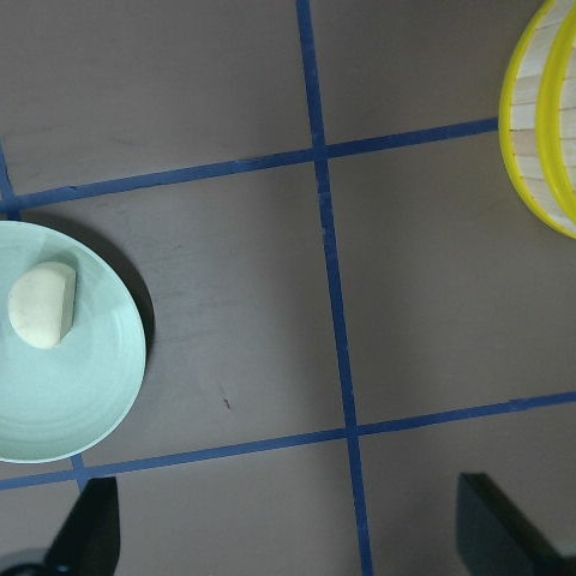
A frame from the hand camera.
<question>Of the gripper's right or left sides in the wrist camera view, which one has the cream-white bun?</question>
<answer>left</answer>
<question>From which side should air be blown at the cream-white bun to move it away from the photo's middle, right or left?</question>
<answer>right</answer>
